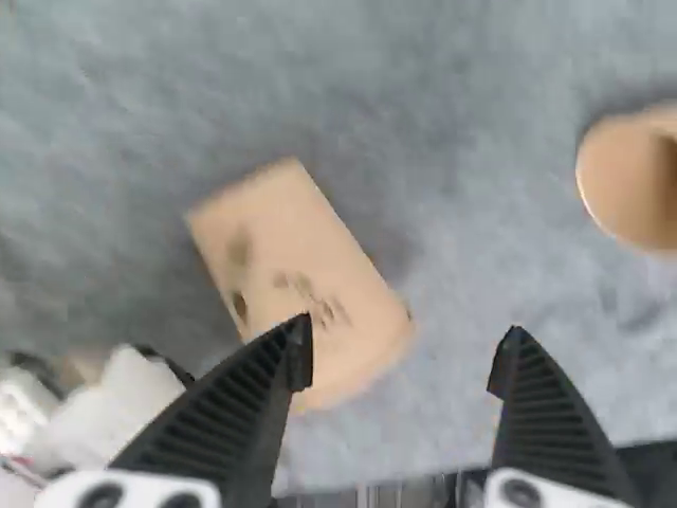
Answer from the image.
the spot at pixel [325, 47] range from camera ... 220 mm.
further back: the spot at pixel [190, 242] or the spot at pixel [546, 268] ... The spot at pixel [546, 268].
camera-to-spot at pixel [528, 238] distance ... 266 mm.
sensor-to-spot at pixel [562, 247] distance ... 273 mm.
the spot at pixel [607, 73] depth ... 260 mm.
